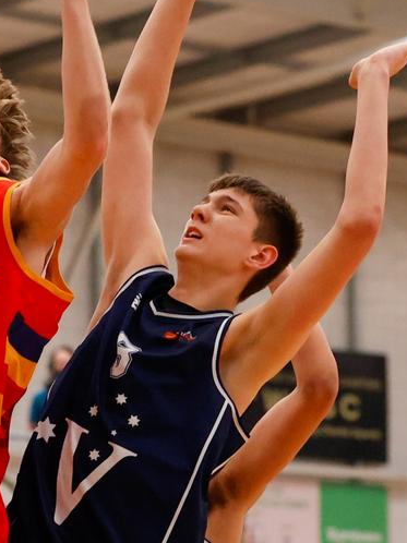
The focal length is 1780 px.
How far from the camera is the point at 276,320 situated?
4.20m

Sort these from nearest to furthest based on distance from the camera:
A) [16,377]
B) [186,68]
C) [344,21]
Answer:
[16,377]
[344,21]
[186,68]

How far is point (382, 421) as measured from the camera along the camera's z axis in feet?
71.0

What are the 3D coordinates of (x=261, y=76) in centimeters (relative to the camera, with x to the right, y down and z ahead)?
(63, -213, 1953)

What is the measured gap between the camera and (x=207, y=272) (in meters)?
4.48

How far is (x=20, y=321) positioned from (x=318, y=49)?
1497 centimetres

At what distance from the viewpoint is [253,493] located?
476cm

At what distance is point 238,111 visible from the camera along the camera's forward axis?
21.3 m

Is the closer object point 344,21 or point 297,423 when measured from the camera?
point 297,423

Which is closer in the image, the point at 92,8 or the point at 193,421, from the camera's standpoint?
the point at 193,421

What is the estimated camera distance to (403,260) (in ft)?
73.0

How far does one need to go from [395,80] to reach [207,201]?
51.1 ft

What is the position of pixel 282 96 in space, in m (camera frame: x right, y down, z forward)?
(0.93, -2.07, 21.15)

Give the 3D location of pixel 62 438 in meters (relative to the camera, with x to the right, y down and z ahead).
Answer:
(-0.33, 0.40, 4.21)

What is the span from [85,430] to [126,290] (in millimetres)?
413

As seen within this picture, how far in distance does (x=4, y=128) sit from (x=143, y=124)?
1.23ft

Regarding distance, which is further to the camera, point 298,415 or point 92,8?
point 92,8

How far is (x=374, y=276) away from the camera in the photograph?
72.2ft

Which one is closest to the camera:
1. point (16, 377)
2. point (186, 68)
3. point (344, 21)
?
point (16, 377)

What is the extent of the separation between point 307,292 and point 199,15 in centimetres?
1419

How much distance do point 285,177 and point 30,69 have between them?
12.5 feet

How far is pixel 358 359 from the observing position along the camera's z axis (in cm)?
2153

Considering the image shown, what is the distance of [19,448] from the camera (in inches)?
728
